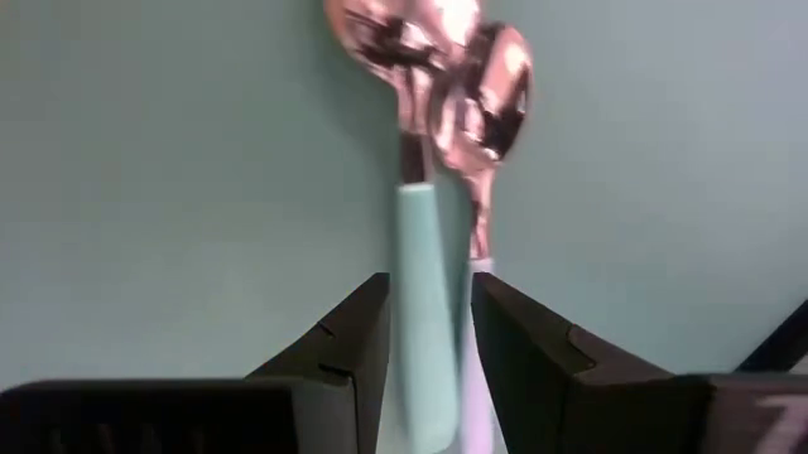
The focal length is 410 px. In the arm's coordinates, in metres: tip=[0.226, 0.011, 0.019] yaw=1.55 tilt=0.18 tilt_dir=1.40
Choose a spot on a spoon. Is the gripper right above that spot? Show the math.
Spoon: at (481, 93)
Spot straight below the gripper: (412, 236)
Gap right in the image: about 0.023 m
Gap up in the image: about 0.048 m
Image right, in the arm's axes = (cos(yaw), sin(yaw)) = (cos(1.55), sin(1.55)) = (0.021, 1.000)
Image up, in the arm's axes = (-sin(yaw), cos(yaw)) = (-1.000, 0.021)
Move = gap right * image right + gap up * image up = 0.023 * (0.021, 1.000) + 0.048 * (-1.000, 0.021) = (-0.048, 0.024) m
Target = tip + move = (0.226, 0.011) + (-0.048, 0.024) = (0.178, 0.035) m
Distance to move = sqrt((-0.048)^2 + 0.024^2) = 0.054 m
Lined up (within 0.02 m)? 0.054 >= 0.02, so no
